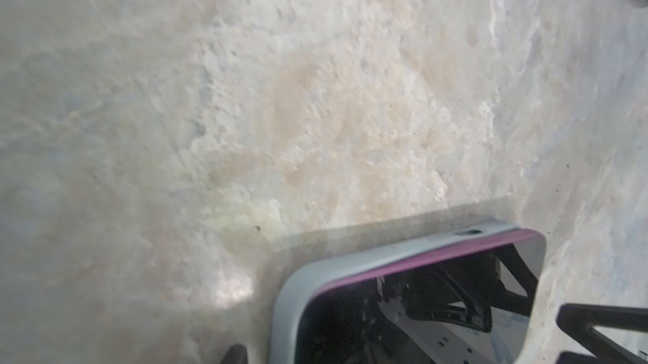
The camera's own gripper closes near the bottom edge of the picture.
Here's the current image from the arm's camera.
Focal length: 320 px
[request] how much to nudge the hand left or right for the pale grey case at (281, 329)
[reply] 0.6 cm to the left.
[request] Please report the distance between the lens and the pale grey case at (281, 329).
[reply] 9.4 cm.
